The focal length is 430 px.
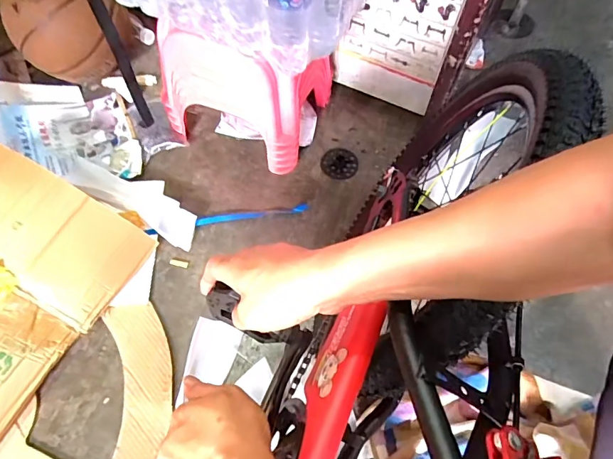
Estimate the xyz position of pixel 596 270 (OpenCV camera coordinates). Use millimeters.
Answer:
(174, 25, 256)

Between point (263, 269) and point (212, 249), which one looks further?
point (212, 249)

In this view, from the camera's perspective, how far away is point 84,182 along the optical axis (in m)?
0.818

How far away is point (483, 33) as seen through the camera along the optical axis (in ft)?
3.493

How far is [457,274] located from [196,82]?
616 mm

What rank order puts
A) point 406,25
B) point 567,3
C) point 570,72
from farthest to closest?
point 567,3 → point 406,25 → point 570,72

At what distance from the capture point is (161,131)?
0.885 metres

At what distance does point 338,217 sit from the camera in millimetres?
831

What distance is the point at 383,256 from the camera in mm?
294

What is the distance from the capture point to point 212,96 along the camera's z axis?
2.489 ft

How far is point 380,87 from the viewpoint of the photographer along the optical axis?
3.010 feet

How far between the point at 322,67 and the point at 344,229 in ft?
1.045

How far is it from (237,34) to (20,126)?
54.6 cm

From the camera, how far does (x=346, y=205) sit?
33.39 inches

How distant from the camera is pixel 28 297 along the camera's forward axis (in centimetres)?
67.0

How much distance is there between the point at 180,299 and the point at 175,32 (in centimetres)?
44.6

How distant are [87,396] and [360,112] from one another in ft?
2.485

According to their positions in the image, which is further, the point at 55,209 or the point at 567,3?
the point at 567,3

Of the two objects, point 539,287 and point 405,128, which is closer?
point 539,287

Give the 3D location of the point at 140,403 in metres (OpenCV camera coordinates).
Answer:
(-0.258, 0.271, 0.661)

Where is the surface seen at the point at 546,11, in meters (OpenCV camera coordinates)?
(0.630, -0.572, 1.119)

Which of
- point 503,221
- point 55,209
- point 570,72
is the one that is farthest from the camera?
point 55,209

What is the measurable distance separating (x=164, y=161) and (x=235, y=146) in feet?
0.481
